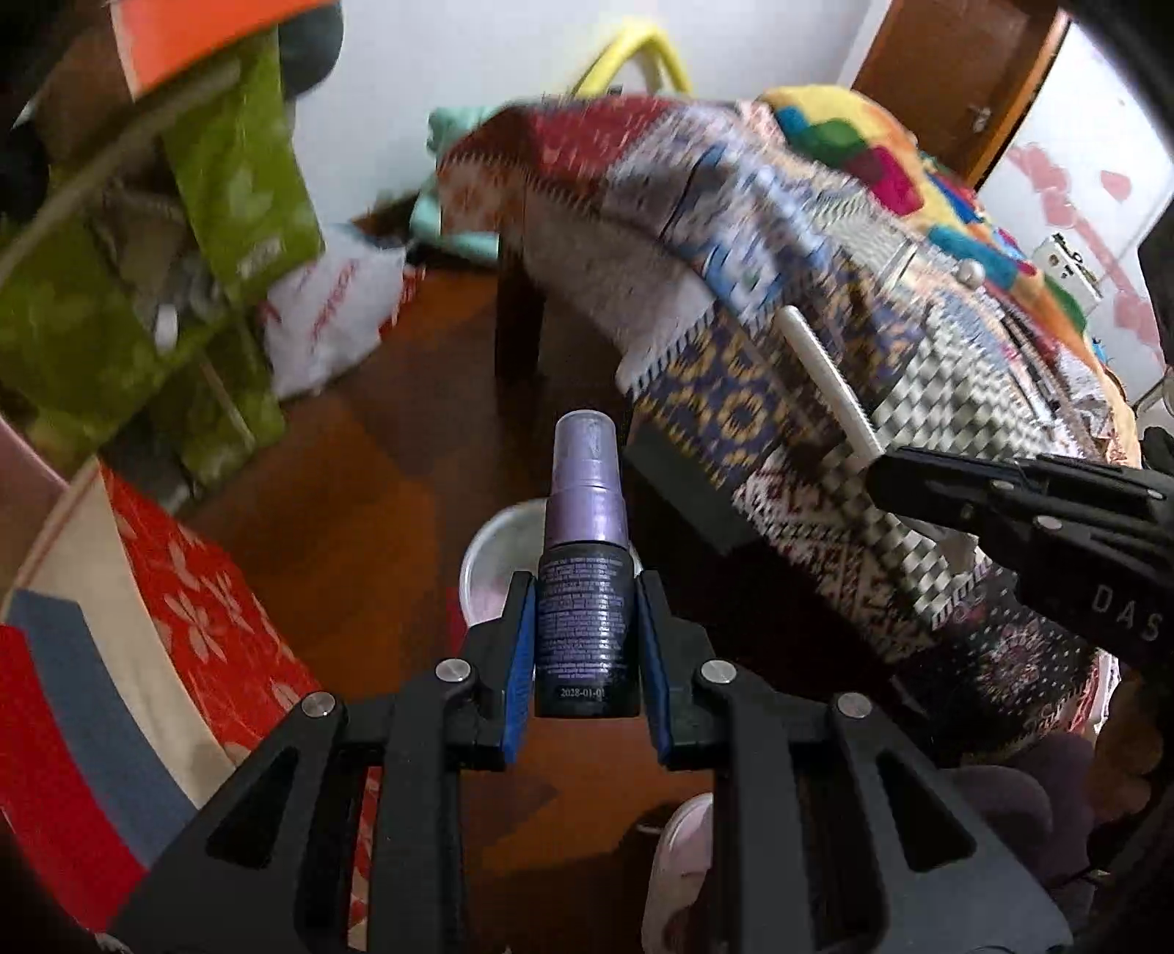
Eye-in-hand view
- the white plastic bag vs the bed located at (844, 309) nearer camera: The bed
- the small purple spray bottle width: 24 millimeters
